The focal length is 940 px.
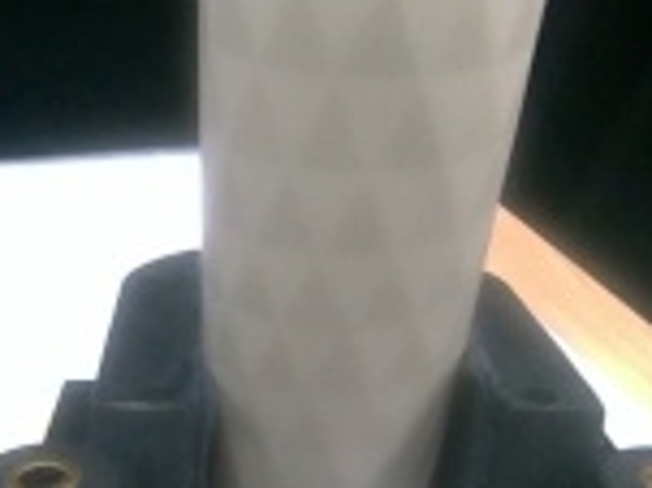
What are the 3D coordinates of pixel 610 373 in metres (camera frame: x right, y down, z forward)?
(0.138, 0.064, 0.472)

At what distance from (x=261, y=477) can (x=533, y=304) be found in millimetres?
433

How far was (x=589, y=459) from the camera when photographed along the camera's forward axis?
0.258 ft

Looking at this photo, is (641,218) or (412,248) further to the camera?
(641,218)

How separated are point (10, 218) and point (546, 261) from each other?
30.3cm

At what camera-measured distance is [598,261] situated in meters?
1.488

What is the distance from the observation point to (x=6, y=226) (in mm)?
400

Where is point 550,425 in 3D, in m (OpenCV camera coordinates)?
(0.018, 0.015, 0.078)

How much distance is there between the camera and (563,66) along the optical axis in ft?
4.566

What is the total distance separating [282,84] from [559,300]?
0.469m

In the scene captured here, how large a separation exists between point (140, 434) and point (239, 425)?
12mm

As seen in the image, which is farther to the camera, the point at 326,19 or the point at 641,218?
the point at 641,218

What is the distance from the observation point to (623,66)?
52.53 inches

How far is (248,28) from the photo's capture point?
2.64 inches

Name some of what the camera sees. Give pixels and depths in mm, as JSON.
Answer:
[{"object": "brush", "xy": [386, 179], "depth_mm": 70}]

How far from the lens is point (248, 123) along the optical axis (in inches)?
2.77

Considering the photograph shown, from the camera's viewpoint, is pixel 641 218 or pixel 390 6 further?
pixel 641 218

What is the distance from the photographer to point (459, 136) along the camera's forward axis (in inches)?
2.80
